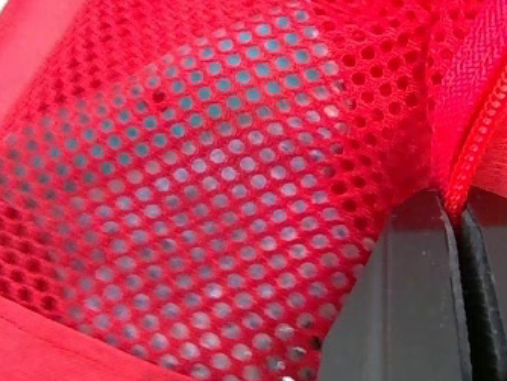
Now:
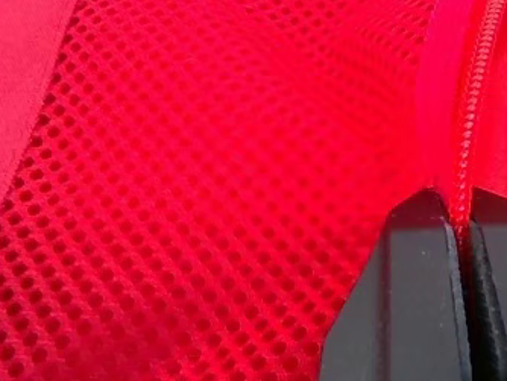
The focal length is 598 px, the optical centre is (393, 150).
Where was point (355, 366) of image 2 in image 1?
on the gripper
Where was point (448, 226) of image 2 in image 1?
on the gripper
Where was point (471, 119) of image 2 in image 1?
moved
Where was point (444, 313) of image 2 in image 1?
on the gripper
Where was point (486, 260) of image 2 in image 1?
on the gripper
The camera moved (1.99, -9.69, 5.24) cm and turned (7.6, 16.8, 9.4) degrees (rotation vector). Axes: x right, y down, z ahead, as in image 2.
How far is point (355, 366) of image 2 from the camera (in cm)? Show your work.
Match in image 1: it moves with the camera, so can't triangulate
Estimated depth ≈ 6.0 cm
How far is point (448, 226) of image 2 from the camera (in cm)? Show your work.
Match in image 1: it moves with the camera, so can't triangulate
Estimated depth ≈ 7.7 cm
